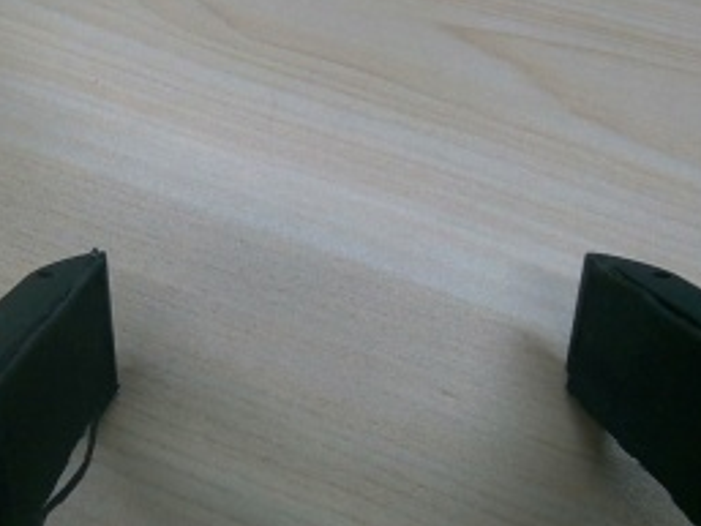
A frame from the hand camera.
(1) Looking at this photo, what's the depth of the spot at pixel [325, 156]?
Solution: 5.0 in
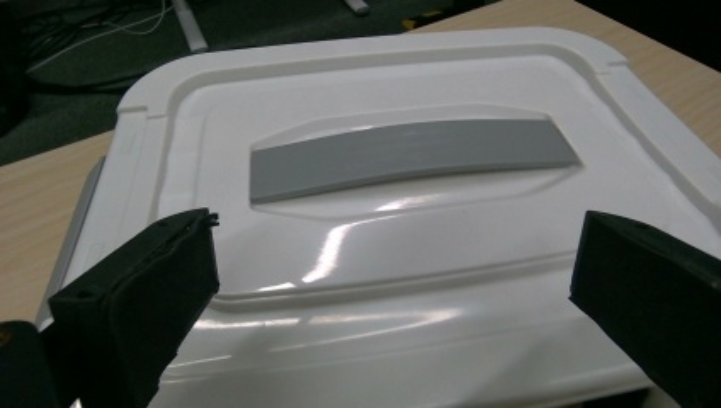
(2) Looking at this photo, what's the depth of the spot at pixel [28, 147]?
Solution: 46.7 in
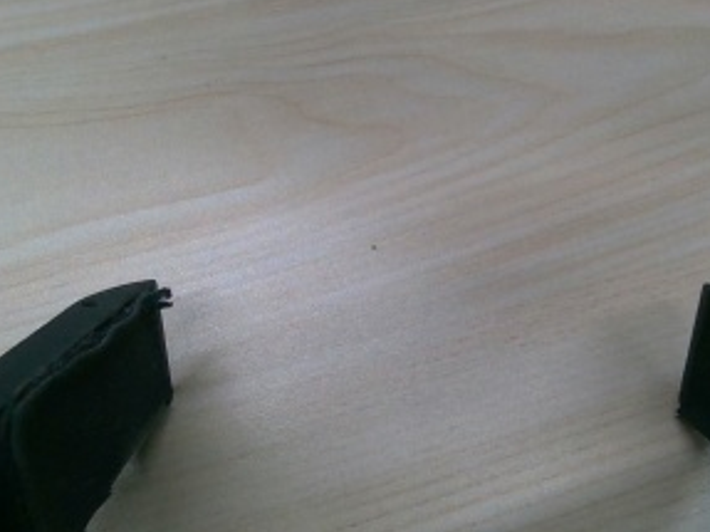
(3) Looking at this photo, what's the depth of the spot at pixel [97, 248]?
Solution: 4.5 in
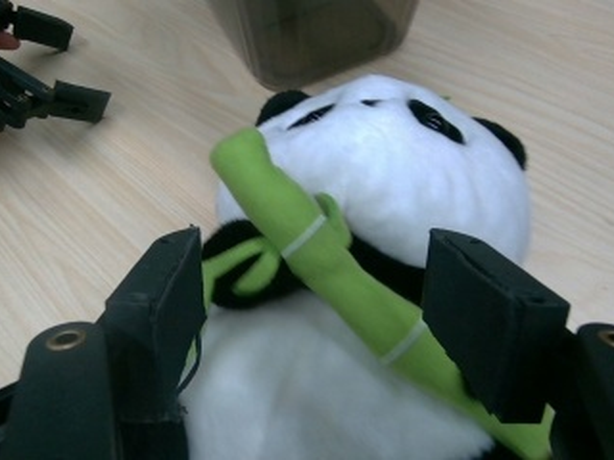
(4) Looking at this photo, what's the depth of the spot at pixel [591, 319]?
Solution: 9.2 in
